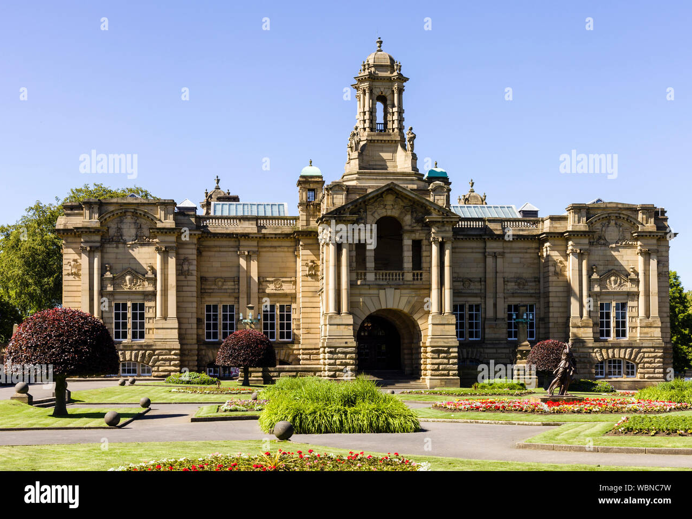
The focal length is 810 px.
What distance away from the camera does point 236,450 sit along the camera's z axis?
67.8 ft

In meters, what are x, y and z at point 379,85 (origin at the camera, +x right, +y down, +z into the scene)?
(2.33, -12.24, 56.78)

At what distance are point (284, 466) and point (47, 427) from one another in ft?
45.9

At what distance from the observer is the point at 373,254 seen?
52.5m

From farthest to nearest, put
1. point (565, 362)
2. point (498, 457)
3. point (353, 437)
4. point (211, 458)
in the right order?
point (565, 362), point (353, 437), point (498, 457), point (211, 458)

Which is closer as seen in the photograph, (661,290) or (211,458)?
(211,458)

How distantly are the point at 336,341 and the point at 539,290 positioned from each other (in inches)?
653

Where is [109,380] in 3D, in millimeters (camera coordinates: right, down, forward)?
(-15100, 7730, 51530)

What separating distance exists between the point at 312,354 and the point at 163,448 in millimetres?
34496

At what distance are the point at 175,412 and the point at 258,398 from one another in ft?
12.4

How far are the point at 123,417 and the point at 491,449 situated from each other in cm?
1485

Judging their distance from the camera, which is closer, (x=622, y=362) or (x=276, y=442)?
(x=276, y=442)

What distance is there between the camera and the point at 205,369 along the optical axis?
2181 inches

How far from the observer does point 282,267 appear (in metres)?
56.8

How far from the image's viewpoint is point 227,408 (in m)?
33.0

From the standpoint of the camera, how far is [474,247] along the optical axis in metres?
57.0

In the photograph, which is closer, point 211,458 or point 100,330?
point 211,458

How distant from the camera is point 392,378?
53.3m

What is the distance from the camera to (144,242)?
5415 cm

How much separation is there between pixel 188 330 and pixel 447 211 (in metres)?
19.1

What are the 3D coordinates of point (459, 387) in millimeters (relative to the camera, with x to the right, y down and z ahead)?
(7258, 8133, 51423)

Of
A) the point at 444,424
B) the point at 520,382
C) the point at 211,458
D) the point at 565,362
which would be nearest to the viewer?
the point at 211,458

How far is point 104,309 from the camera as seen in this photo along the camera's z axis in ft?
176
